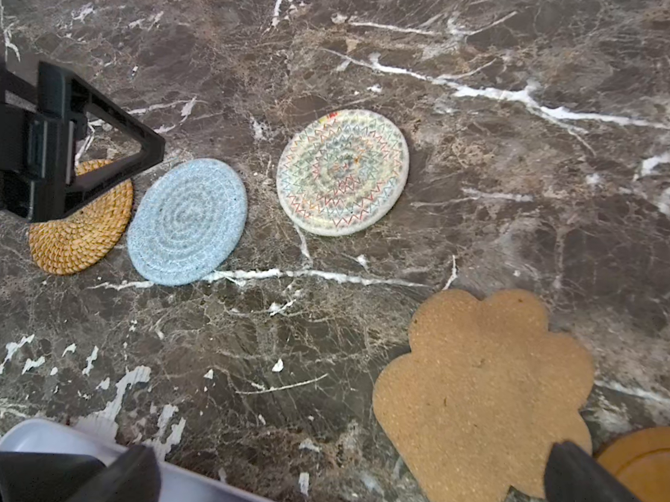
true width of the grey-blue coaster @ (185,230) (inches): 4.2
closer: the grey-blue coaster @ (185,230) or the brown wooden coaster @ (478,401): brown wooden coaster
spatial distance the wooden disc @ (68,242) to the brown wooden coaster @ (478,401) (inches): 14.0
